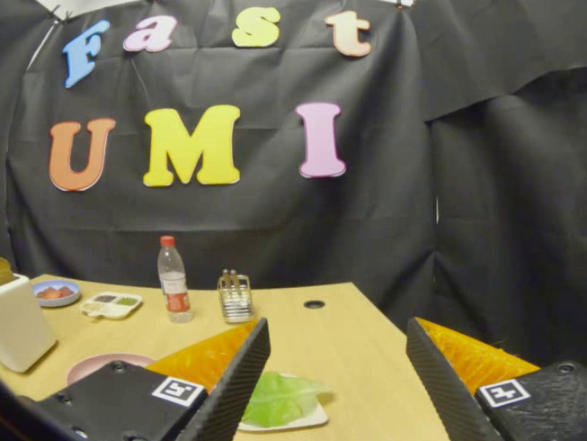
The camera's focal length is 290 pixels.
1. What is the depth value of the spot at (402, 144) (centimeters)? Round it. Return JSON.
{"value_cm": 100}
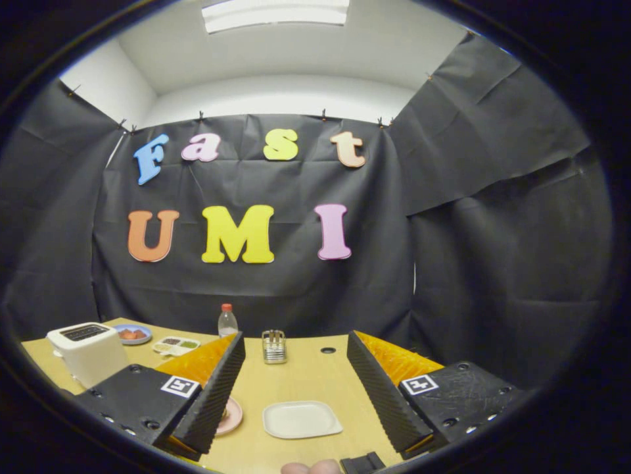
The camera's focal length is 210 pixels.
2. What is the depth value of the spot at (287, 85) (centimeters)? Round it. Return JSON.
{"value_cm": 122}
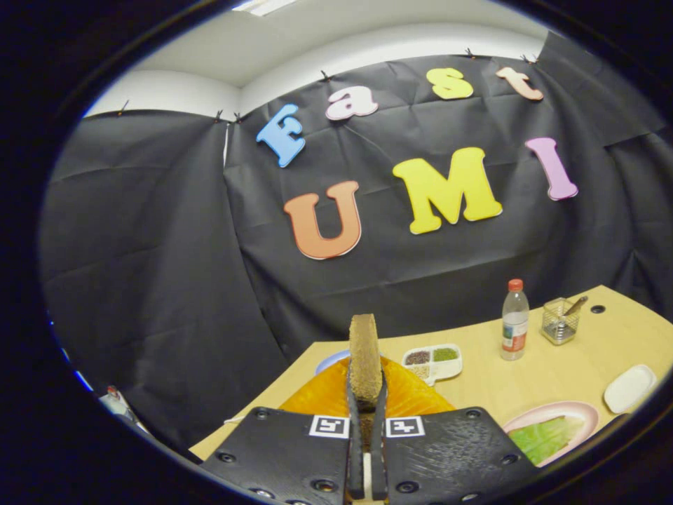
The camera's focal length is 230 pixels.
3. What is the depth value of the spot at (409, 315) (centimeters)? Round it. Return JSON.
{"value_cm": 81}
